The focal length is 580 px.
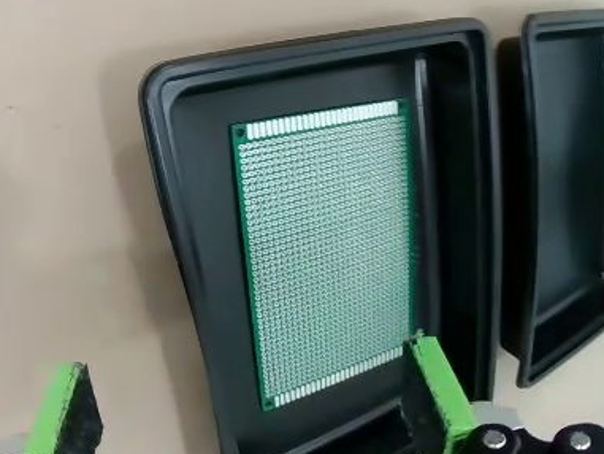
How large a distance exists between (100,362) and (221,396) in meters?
0.04

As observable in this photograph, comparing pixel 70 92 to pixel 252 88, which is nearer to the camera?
pixel 70 92

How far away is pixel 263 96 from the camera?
194 millimetres

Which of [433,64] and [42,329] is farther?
[433,64]

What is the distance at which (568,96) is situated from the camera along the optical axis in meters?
0.29

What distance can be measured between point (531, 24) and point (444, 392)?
16.7 centimetres

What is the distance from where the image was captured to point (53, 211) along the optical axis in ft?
0.55

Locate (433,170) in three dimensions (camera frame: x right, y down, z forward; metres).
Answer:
(0.057, -0.024, 0.242)

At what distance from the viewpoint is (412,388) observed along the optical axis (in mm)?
134

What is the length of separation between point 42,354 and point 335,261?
0.12 m

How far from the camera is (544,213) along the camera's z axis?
11.70 inches

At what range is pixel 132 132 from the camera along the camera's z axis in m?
0.18

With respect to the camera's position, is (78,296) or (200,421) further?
(200,421)

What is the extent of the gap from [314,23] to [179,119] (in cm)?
6.3

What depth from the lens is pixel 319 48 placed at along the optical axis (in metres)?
0.17

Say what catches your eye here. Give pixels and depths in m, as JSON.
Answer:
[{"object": "BCB", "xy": [327, 248], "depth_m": 0.225}]

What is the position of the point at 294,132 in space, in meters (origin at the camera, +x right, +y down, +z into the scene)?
(-0.003, -0.034, 0.204)

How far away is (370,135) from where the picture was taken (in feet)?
0.73
